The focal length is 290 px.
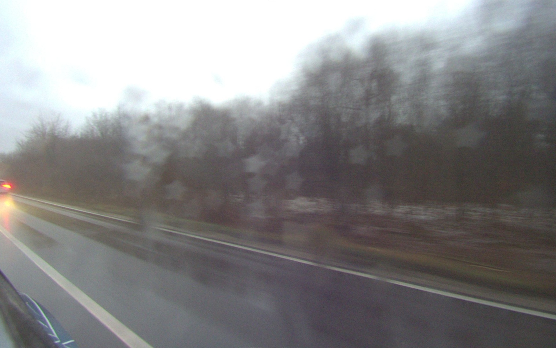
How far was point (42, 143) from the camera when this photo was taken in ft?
152

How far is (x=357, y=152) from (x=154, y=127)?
24481 millimetres

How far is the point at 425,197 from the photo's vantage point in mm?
16737

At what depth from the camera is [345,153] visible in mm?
13895

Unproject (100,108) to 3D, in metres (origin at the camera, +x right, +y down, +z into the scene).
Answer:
(-26.65, -9.54, 44.34)

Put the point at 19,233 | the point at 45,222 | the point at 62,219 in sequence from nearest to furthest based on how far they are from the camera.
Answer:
the point at 19,233 < the point at 45,222 < the point at 62,219

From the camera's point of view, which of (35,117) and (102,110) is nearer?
(102,110)

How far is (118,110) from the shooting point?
39.8 m

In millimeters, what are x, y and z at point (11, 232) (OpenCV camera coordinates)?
(-7467, 1634, 8220)

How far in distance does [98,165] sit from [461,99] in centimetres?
3085

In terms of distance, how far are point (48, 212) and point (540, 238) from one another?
2367 centimetres

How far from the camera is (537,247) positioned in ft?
39.7

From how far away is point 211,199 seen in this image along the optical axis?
747 inches

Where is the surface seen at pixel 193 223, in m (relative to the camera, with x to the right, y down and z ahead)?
(-4.85, 2.99, 17.58)

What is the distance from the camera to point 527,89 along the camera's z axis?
9303 mm

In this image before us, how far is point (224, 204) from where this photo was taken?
63.5ft

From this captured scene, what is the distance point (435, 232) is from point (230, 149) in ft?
48.8

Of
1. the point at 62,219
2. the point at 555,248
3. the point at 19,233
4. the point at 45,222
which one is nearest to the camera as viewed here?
the point at 19,233

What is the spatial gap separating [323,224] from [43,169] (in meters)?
55.6

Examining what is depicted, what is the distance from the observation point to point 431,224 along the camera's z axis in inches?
798

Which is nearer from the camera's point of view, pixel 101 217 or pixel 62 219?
pixel 62 219

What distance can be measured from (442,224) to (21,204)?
32522mm

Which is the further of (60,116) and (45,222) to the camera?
(60,116)
